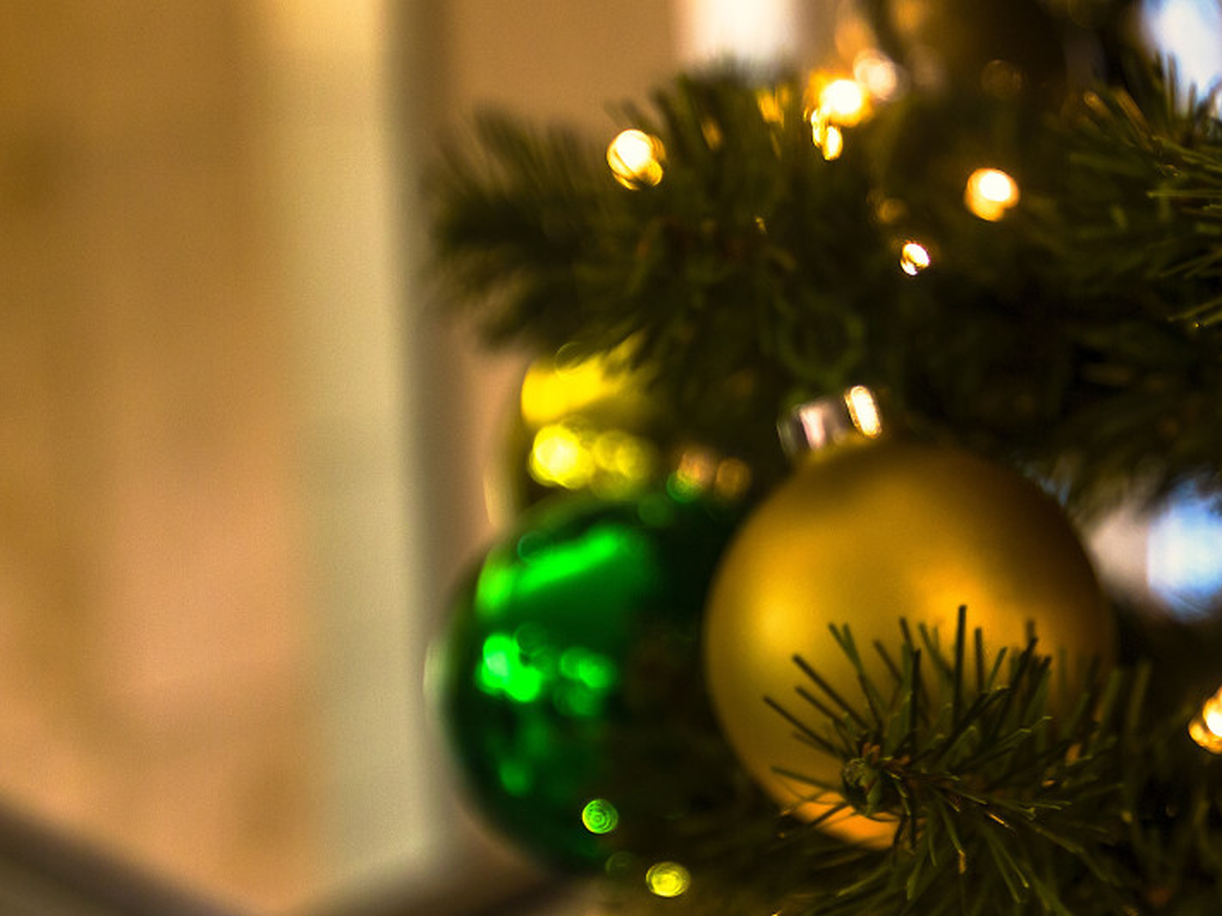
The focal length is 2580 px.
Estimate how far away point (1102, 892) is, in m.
0.46
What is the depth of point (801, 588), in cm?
46.7
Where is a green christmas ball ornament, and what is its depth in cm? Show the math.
Position in the image: (564, 657)
Edges: (488, 820), (647, 494)
Apparent span = sqrt((647 - 488)^2 + (820 - 494)^2) = 363 px
True span ≈ 8.5 cm
Distance = focal length * true span / apparent span = 2580 * 8.5 / 363 = 60.4 cm
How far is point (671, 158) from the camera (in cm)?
46.0
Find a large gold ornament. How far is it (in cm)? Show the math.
Position in the image: (879, 580)
Edges: (710, 690), (1054, 500)
Apparent span = sqrt((1054 - 710)^2 + (690 - 500)^2) = 393 px
True span ≈ 7.1 cm
Distance = focal length * true span / apparent span = 2580 * 7.1 / 393 = 46.6 cm
